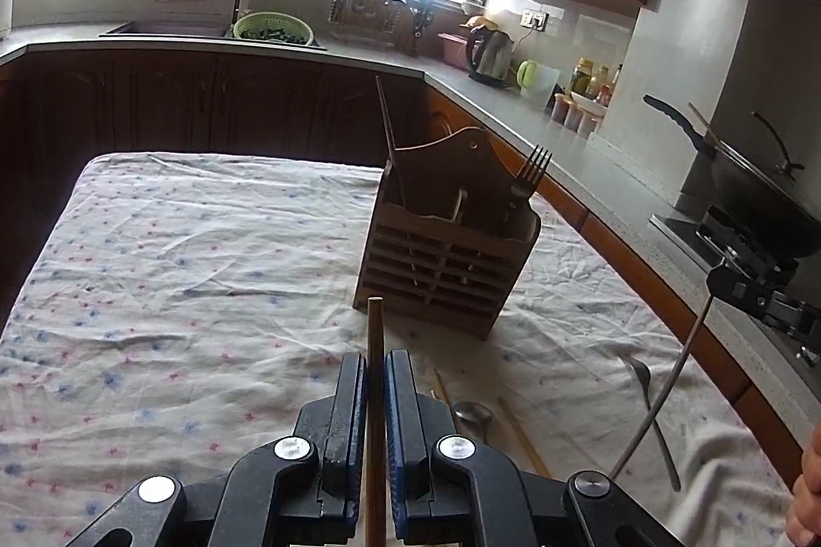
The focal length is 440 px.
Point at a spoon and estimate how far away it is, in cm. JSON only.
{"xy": [474, 415], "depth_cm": 34.0}
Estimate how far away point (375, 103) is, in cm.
149.5
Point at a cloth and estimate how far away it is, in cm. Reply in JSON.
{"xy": [178, 298], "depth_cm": 38.2}
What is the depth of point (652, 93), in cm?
91.9
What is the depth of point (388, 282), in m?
0.41
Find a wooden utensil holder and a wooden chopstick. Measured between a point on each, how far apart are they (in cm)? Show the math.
Wooden utensil holder: pixel (445, 248), depth ~ 38.7 cm
Wooden chopstick: pixel (374, 469), depth ~ 10.8 cm
Gap across the image ~ 9.0 cm
Depth gap = 38.7 - 10.8 = 27.9 cm
Total distance = sqrt(gap across the image**2 + depth gap**2) = sqrt(9.0**2 + 27.9**2) = 29.3 cm
